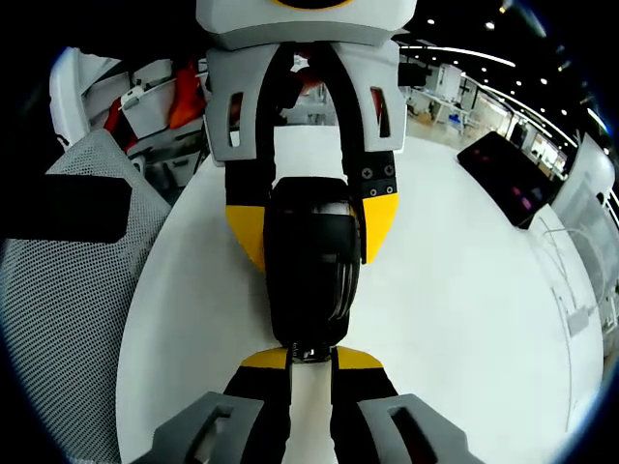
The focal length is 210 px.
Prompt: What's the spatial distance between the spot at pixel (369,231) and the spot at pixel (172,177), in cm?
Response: approx 159.3 cm

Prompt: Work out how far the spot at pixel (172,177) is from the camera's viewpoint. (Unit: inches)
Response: Estimated at 47.0 in.

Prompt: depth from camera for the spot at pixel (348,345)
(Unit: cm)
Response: It's about 13.2 cm away.

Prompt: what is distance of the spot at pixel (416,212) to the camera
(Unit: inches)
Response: Close to 8.7 in.

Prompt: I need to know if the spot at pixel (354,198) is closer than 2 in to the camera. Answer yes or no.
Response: no

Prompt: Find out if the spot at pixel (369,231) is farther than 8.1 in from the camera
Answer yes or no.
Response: no

